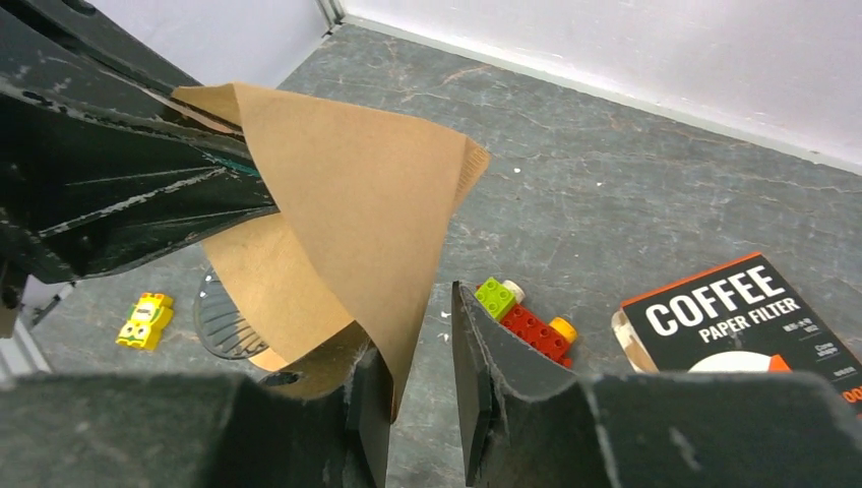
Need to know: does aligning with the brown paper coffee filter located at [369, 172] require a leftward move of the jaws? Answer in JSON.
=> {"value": true}
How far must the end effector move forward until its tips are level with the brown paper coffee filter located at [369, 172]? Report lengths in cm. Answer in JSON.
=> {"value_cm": 0.6}
